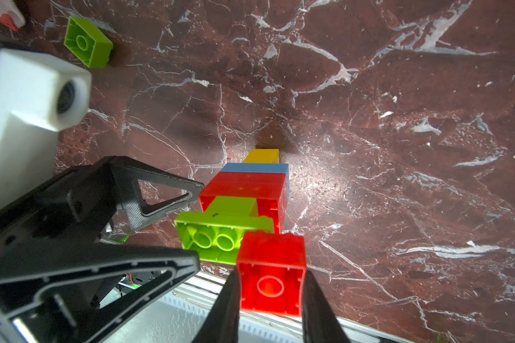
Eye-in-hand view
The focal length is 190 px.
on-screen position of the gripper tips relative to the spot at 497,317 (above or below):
above
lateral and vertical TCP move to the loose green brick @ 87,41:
left 19.5 cm / up 10.9 cm
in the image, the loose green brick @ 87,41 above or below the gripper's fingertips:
above
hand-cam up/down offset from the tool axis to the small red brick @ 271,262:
up 1.4 cm
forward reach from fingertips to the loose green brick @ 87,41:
17.4 cm
